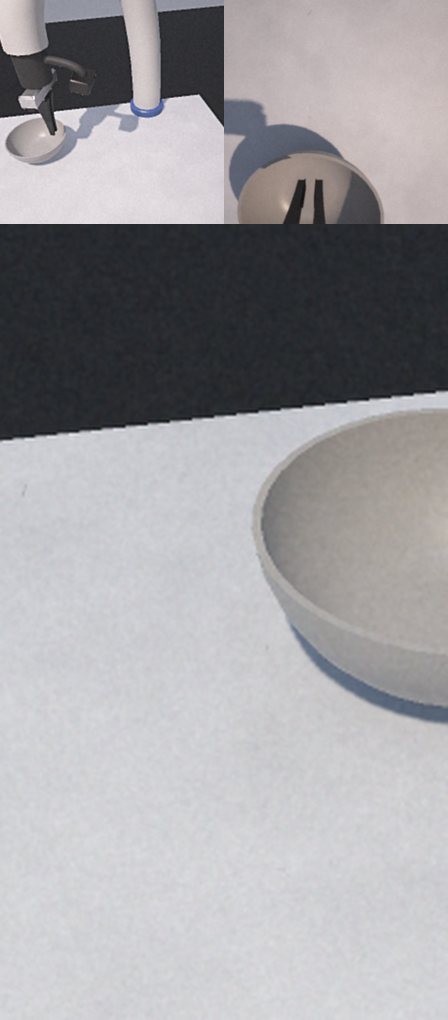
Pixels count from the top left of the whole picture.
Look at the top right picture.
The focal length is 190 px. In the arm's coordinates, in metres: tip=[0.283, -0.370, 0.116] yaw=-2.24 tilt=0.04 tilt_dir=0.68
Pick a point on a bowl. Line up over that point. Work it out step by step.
Bowl: pixel (340, 198)
Spot straight below the gripper: (316, 156)
Offset right in the image ≈ 0.026 m
Offset up in the image ≈ -0.057 m
Image right, in the arm's axes = (cos(yaw), sin(yaw)) = (cos(-2.24), sin(-2.24)) = (-0.620, -0.784)
Image up, in the arm's axes = (-sin(yaw), cos(yaw)) = (0.784, -0.620)
Move = offset right * image right + offset up * image up = 0.026 * (-0.620, -0.784) + (-0.057) * (0.784, -0.620) = (-0.061, 0.015) m
Target = tip + move = (0.283, -0.370) + (-0.061, 0.015) = (0.222, -0.355) m
Distance to move = sqrt((-0.061)^2 + 0.015^2) = 0.063 m
Already lined up (within 0.02 m)? 0.063 >= 0.02, so no
